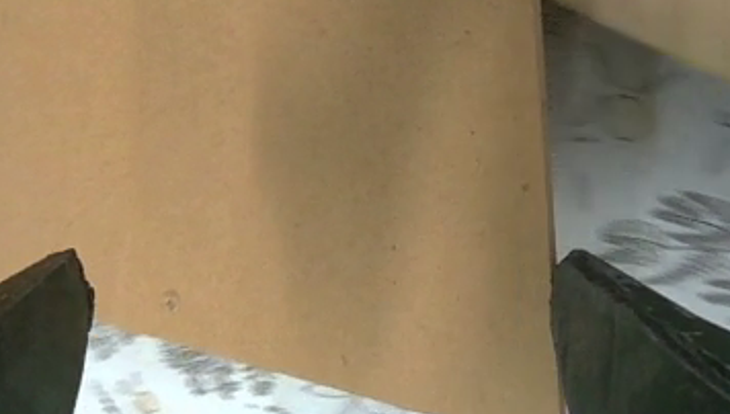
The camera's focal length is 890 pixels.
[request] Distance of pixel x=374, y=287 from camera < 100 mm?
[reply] No.
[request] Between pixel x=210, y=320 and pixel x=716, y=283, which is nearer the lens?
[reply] Pixel x=716, y=283.
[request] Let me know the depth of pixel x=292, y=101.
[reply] 185 mm.
